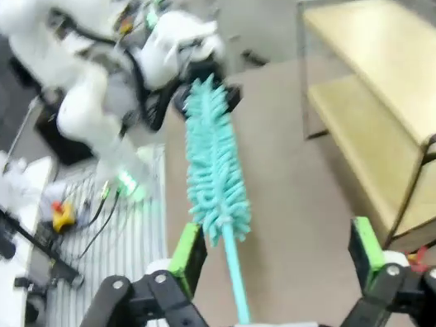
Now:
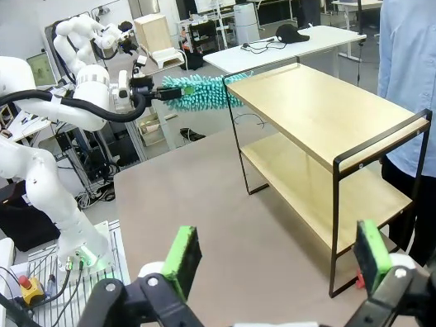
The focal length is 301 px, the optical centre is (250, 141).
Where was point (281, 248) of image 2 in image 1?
[331, 210]
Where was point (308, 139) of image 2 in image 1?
[391, 102]
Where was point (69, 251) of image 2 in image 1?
[107, 177]
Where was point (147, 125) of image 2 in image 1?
hidden
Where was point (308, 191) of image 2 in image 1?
[375, 156]
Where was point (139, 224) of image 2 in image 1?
[184, 155]
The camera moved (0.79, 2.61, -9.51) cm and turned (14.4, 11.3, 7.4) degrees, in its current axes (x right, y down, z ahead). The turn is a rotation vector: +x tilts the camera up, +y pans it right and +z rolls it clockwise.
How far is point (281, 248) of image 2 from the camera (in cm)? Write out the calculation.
In image 1: (331, 210)
Lens distortion: too large to triangulate
Depth ≈ 67.4 cm
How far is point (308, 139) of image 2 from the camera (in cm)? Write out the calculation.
In image 1: (391, 102)
Lens distortion: too large to triangulate
Depth ≈ 44.3 cm
